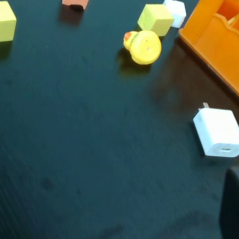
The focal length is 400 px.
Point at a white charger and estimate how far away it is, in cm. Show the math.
Position in the image: (219, 132)
Endpoints: (211, 108), (228, 157)
Size in pixels = sqrt((228 - 211)**2 + (157 - 108)**2) = 52 px
True size ~ 6.4 cm
Distance from the camera = focal length * true size / size in pixels = 400 * 6.4 / 52 = 49.2 cm
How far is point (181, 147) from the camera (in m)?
0.488
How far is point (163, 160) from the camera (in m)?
0.467
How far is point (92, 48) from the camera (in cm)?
55.3
